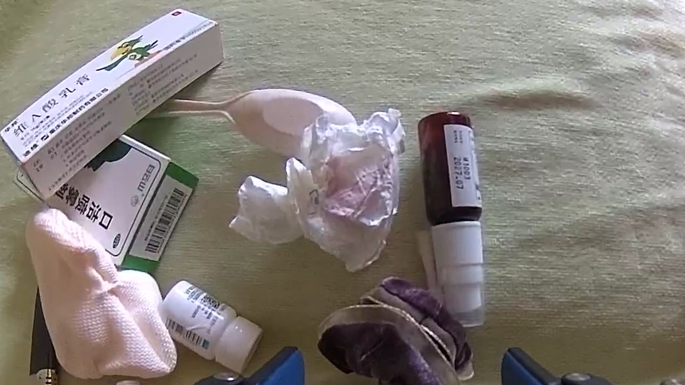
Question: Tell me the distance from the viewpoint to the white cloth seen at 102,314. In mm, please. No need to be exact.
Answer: 166 mm.

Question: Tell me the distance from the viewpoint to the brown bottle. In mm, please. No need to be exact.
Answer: 185 mm.

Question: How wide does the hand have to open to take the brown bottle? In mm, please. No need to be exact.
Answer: 22 mm.

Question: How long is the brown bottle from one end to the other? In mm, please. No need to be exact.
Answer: 91 mm.

